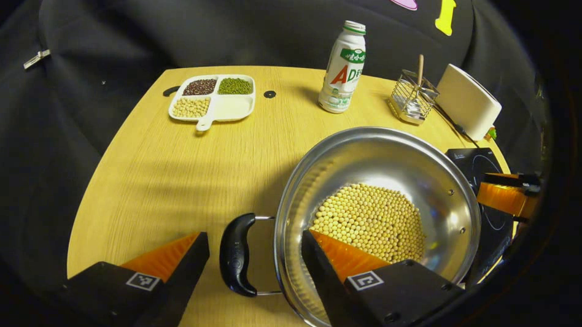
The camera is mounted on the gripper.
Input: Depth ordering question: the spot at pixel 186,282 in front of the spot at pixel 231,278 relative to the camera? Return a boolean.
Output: true
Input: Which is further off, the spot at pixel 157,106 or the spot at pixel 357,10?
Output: the spot at pixel 357,10
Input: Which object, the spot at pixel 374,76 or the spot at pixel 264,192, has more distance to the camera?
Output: the spot at pixel 374,76
